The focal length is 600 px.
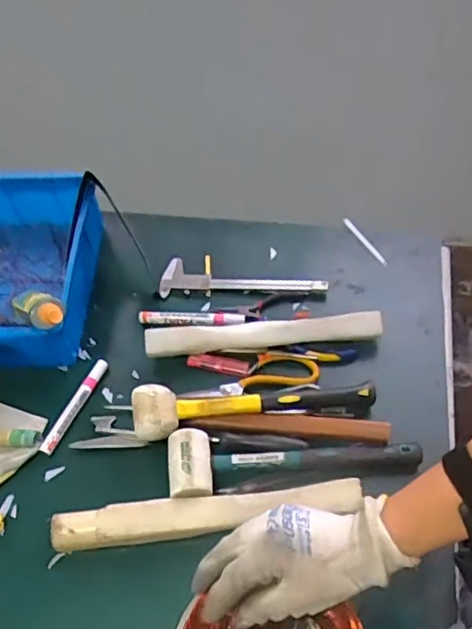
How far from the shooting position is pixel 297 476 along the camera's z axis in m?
0.659

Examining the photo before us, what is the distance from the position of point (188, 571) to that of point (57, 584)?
0.145 metres

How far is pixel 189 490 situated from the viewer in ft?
2.039

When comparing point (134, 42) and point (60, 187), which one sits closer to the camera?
point (60, 187)

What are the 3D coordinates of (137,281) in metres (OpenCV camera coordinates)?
(-0.153, -0.044, 0.964)

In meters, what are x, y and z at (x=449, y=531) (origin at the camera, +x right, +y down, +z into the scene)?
(0.145, 0.147, 0.383)

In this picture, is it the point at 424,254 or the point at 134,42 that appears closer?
the point at 424,254

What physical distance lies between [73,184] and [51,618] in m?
0.605

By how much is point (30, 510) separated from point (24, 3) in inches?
42.02

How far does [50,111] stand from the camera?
1675mm

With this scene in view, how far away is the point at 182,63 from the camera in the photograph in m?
1.610

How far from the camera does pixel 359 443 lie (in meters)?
0.670

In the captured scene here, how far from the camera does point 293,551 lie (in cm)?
38.4

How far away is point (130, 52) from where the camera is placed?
1.501 meters

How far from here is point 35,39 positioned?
1.432 metres

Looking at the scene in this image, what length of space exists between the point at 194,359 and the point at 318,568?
0.418 metres

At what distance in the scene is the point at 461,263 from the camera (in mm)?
1367

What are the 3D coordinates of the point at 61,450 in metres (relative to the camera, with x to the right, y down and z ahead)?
(-0.210, 0.166, 0.705)

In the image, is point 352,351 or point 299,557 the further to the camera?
point 352,351

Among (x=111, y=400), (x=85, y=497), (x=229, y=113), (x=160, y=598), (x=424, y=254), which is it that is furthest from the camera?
(x=229, y=113)

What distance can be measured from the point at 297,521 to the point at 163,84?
59.59 inches

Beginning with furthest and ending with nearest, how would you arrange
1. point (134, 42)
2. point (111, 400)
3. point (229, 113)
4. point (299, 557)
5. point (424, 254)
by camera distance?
point (229, 113)
point (134, 42)
point (424, 254)
point (111, 400)
point (299, 557)

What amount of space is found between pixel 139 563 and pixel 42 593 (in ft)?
0.354
